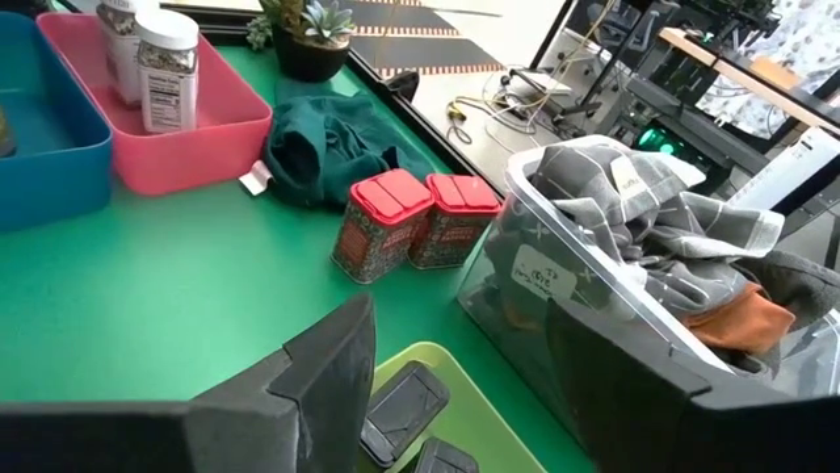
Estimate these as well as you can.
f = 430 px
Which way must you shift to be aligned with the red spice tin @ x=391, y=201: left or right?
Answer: Looks like left.
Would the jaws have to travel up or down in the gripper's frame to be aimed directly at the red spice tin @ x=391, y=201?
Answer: It's down in the gripper's frame.
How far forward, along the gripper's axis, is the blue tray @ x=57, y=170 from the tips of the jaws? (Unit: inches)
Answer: The blue tray @ x=57, y=170 is 7.3 inches ahead.
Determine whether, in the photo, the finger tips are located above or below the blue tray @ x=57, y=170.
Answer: In the photo, the finger tips are below the blue tray @ x=57, y=170.
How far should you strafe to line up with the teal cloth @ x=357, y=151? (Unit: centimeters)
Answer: Roughly 8.3 centimeters left.
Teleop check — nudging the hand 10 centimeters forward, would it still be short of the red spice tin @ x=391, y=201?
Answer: Yes.
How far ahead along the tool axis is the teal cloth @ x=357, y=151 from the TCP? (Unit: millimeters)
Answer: Approx. 354 millimeters.
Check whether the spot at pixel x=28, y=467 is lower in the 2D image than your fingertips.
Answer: Yes.
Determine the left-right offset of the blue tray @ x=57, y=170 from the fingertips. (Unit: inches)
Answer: It's 10.2 inches left.
